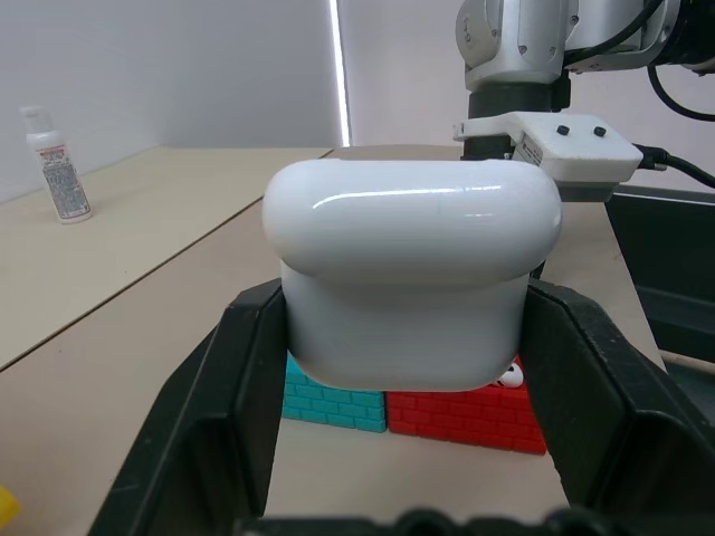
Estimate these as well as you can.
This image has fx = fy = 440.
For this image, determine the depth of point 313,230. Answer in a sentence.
Point 313,230 has a depth from the camera of 2.9 inches.
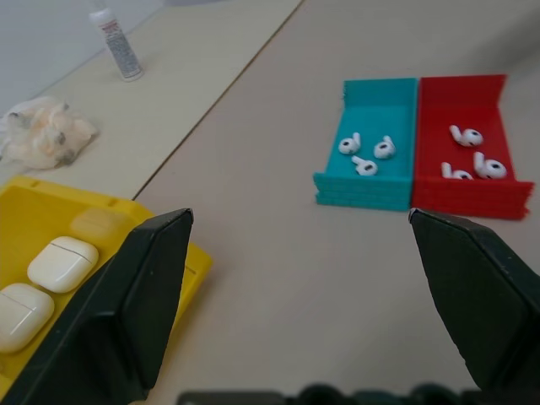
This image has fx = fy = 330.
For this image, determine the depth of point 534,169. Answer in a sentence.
Point 534,169 has a depth from the camera of 9.7 inches.
